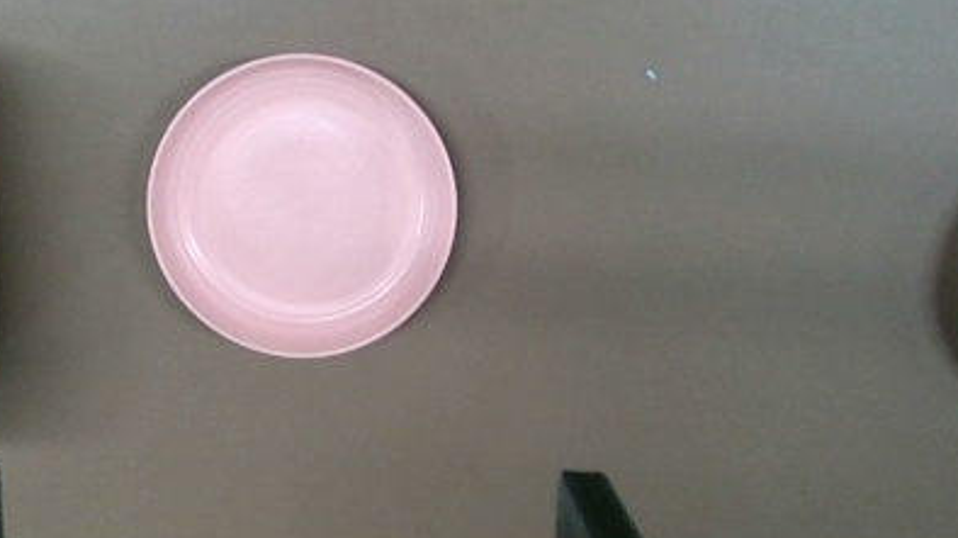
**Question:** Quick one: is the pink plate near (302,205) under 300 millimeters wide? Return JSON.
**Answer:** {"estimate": true}

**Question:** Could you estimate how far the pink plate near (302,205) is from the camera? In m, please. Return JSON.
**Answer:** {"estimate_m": 0.623}

